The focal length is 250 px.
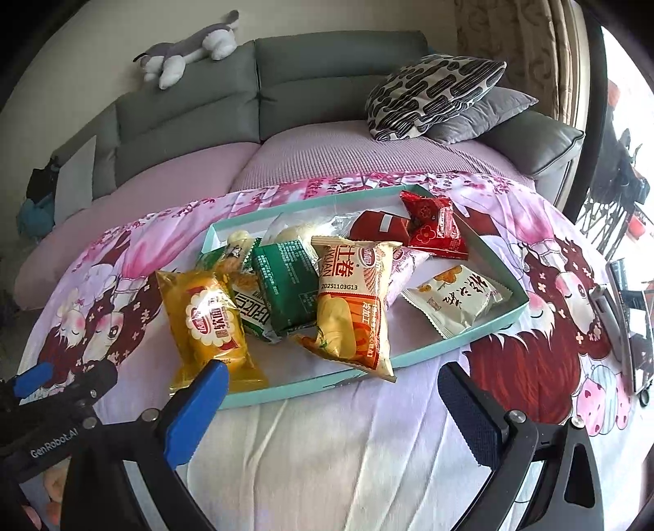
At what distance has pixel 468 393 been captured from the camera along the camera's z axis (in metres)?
0.079

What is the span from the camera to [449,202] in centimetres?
24.0

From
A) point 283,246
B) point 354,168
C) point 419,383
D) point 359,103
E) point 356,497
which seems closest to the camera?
point 356,497

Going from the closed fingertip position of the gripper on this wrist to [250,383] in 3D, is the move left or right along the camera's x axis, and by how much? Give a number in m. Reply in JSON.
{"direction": "left", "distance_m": 0.062}

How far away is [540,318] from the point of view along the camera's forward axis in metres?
0.186

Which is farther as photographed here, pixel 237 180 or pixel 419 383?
pixel 237 180

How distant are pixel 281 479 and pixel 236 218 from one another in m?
0.291

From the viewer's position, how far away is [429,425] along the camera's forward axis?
5.76 inches

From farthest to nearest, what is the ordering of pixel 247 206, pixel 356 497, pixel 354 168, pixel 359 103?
1. pixel 359 103
2. pixel 354 168
3. pixel 247 206
4. pixel 356 497

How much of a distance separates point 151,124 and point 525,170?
57.55 inches

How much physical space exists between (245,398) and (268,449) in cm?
4.1

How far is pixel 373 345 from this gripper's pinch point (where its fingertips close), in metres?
0.023

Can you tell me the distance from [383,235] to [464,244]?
103 millimetres

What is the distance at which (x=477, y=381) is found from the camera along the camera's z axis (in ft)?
0.530

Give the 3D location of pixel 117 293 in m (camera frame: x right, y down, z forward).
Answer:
(-0.314, 0.008, 0.270)

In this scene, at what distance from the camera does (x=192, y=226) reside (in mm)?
358

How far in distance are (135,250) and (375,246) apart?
399 mm

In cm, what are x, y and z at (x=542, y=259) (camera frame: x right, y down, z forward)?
(27.2, -3.7, 23.9)

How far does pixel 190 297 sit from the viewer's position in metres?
0.158

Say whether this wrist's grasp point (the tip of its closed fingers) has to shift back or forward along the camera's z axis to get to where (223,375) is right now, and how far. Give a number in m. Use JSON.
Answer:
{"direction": "back", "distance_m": 0.031}

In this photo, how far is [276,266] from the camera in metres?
0.189

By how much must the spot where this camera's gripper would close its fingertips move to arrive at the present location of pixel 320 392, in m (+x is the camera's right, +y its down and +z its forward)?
(-0.009, 0.040, 0.045)

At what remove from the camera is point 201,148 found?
816mm

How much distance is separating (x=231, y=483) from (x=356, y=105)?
1077 mm

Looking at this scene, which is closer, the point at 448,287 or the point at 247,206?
the point at 448,287

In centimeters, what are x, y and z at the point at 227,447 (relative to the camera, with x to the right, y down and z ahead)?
(-7.6, 11.6, 14.6)

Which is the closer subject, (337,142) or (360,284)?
(360,284)
